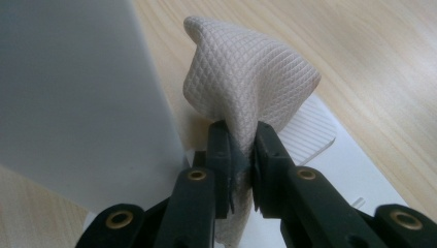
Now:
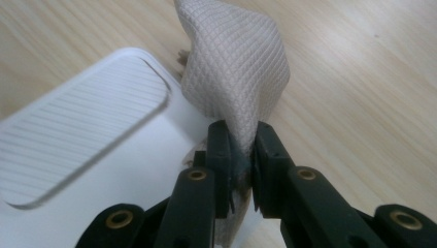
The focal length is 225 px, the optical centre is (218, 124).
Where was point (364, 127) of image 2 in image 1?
out of view
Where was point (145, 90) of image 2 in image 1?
[319, 126]
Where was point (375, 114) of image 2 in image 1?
out of view
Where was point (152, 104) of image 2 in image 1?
[324, 139]
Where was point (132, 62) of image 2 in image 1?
[307, 101]
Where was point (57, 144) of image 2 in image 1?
hidden
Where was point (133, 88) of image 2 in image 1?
[309, 123]
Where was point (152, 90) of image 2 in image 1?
[324, 127]
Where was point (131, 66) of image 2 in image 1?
[307, 104]
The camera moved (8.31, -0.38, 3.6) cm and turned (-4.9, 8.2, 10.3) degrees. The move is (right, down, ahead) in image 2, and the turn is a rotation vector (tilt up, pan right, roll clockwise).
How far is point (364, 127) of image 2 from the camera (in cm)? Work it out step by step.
Same point in image 1: out of view, so can't triangulate
Estimated depth ≈ 15.7 cm
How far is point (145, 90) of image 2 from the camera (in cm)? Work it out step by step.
Same point in image 1: (319, 126)
Lens distortion: small
Without the rotation = (319, 126) rotated by (4.9, -8.2, -10.3) degrees = (280, 93)
Disparity in x = 280 - 145 = 135 px
Pixels from centre = 280 - 218 = 62 px
Depth = (focal length · move right - pixels from centre · move ahead) / disparity = (225 · 8.31 - 62 · 3.6) / 135 = (1869.75 - 223.2) / 135 = 1646.55 / 135 = 12.2 cm
